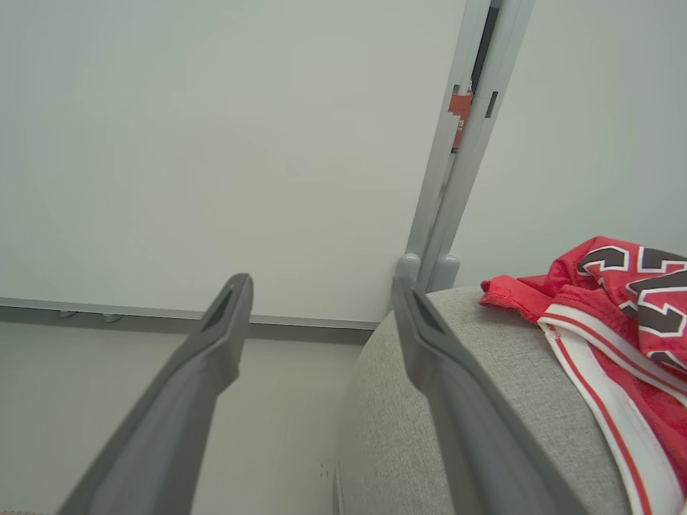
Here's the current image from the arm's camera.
**which one is more distant the point at (x=246, y=467) or the point at (x=321, y=374)**
point at (x=321, y=374)

**Work out how far the point at (x=321, y=374) is from the point at (x=147, y=374). (in metres) No need to be exact. Just the number.**
0.33

**Compared with the point at (x=268, y=49), is the point at (x=674, y=214) farther from the camera? Reply YES or NO.**
YES

**Estimate how far from the lens the point at (x=507, y=218) is. (in metres) No need to be exact. Just the number.**
0.63

**How far would I have to move to get from the point at (x=674, y=214) to the point at (x=246, y=467) in a straight line? (in metres) No need to be exact. Just the number.**
0.84

**What's the z-distance of the point at (x=127, y=143) from the camera? (in metres) No need to be exact. Just the number.**
0.51

